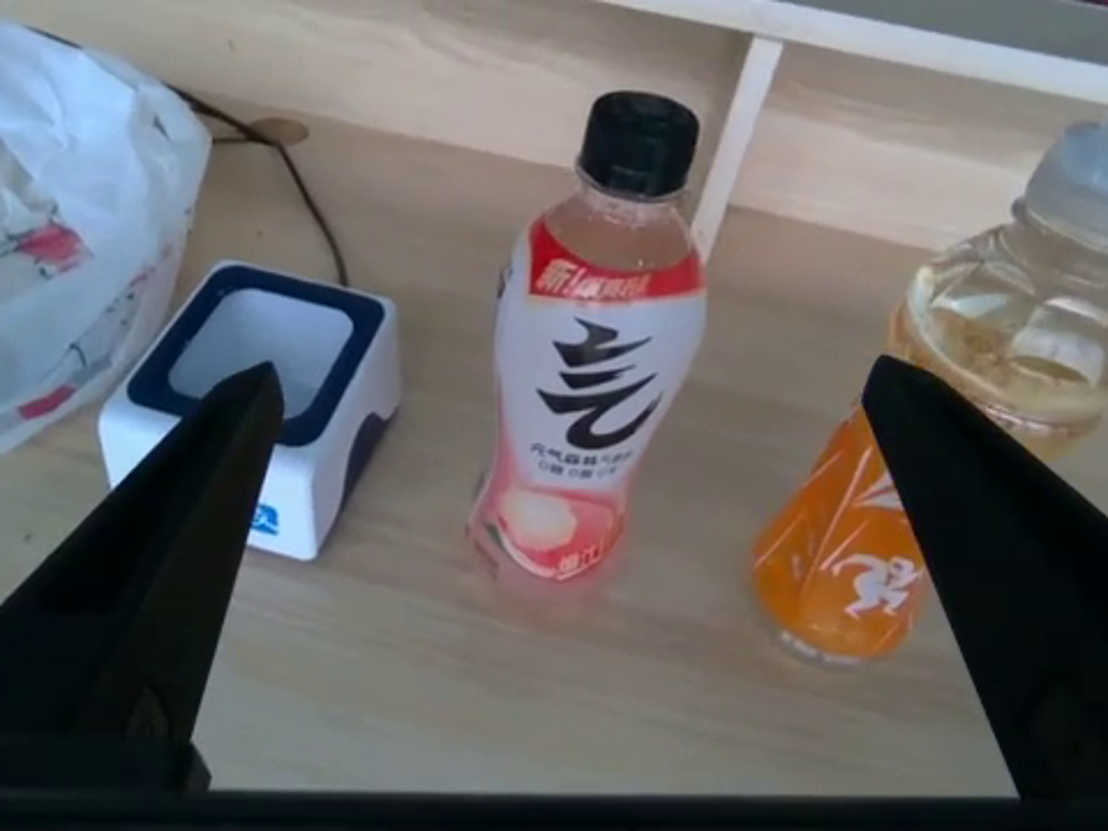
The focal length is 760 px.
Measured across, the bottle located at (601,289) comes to 6 cm.
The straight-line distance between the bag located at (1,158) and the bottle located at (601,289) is 47 cm.
